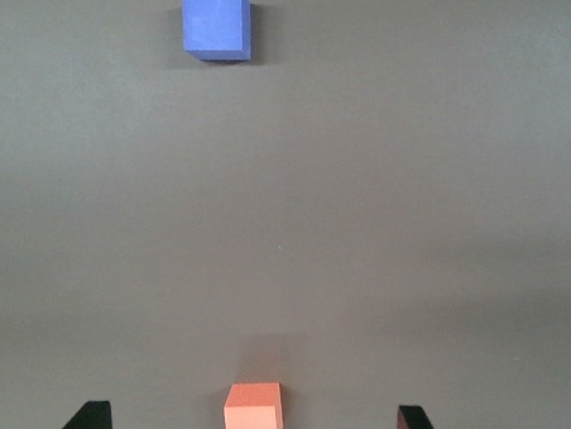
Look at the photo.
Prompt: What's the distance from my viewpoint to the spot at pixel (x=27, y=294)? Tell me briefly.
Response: It's roughly 61.4 cm from the lens.

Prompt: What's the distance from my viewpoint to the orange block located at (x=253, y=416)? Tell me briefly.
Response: It's roughly 56.1 cm from the lens.

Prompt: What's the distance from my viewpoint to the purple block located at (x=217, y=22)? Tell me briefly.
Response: It's roughly 50.0 cm from the lens.

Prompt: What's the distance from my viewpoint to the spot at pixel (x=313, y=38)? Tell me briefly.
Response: It's roughly 54.6 cm from the lens.

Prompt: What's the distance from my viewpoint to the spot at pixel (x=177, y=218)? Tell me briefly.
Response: It's roughly 58.7 cm from the lens.

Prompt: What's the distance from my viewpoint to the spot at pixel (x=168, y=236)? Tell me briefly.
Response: It's roughly 59.1 cm from the lens.

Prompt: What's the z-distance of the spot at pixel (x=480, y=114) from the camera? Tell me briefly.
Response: It's roughly 54.7 cm from the lens.

